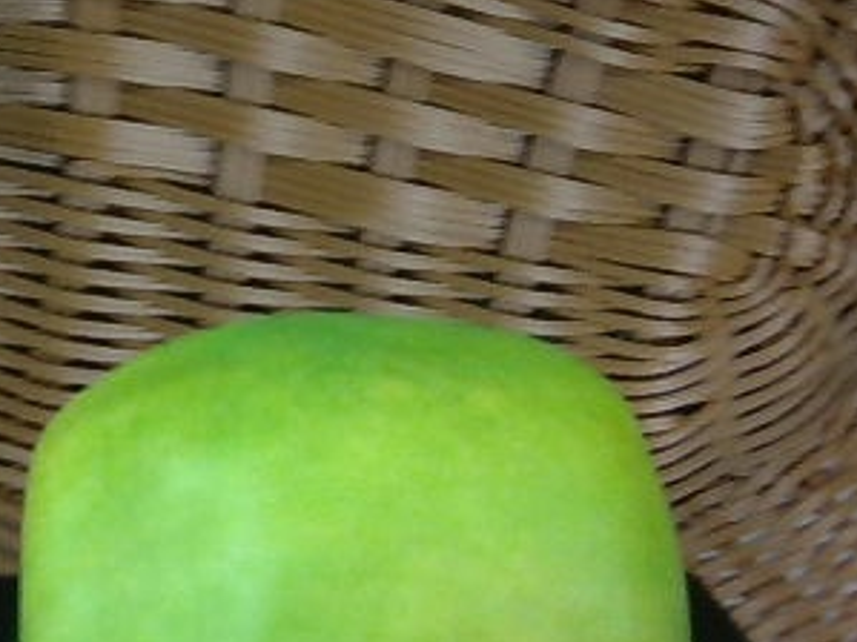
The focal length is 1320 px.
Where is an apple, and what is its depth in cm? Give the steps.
Location: (353, 586)
Opposite edges: (21, 577), (683, 577)
Size in pixels = 683 - 21 = 662 px
Actual size ≈ 7.0 cm
Distance from the camera = focal length × actual size / size in pixels = 1320 × 7.0 / 662 = 14.0 cm
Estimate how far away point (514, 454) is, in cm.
13.8
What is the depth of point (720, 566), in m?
0.288
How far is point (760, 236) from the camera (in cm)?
28.1
